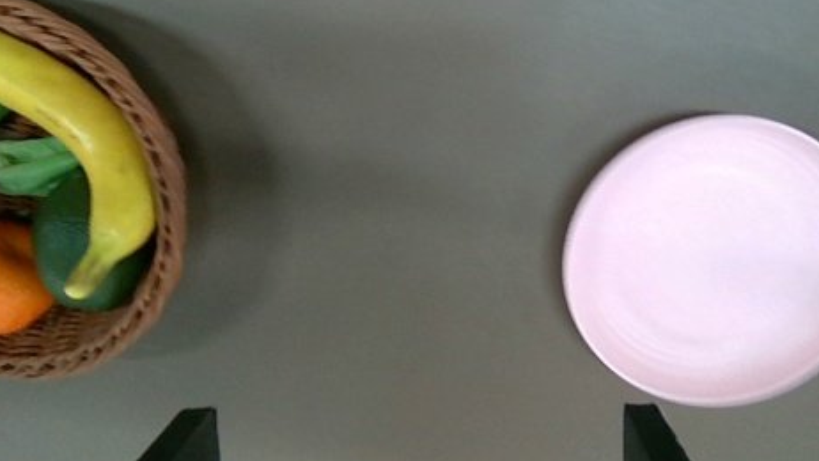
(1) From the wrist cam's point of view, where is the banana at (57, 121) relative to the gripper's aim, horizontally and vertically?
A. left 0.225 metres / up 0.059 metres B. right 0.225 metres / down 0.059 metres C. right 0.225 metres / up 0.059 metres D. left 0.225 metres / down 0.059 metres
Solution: A
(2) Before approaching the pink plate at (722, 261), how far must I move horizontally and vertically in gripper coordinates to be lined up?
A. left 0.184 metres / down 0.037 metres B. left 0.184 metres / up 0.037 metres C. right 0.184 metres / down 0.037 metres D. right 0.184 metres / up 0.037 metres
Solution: C
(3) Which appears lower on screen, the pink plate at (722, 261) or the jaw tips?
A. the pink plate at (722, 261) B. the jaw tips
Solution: B
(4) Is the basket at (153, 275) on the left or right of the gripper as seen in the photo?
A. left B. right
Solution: A
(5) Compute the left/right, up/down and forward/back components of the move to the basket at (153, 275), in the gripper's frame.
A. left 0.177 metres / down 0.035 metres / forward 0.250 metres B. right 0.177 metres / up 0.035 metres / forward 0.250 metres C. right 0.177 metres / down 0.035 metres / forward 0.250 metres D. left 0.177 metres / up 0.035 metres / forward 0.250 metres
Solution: A
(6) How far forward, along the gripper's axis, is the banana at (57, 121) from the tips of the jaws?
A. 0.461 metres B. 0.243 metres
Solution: B
